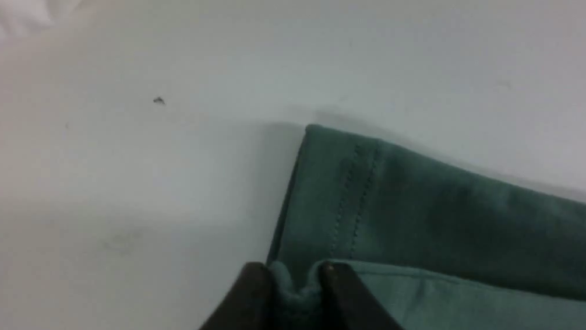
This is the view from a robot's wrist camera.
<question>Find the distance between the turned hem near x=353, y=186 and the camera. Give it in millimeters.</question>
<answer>157 mm.</answer>
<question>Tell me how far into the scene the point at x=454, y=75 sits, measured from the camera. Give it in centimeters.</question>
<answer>I'd estimate 16.3 cm.</answer>
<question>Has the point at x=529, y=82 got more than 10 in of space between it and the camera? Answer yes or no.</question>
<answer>no</answer>
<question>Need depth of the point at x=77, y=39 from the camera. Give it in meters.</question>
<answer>The camera is 0.172 m from the point at x=77, y=39.</answer>
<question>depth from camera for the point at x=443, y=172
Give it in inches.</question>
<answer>About 6.2 in.</answer>
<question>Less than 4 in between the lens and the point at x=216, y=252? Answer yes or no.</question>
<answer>no</answer>
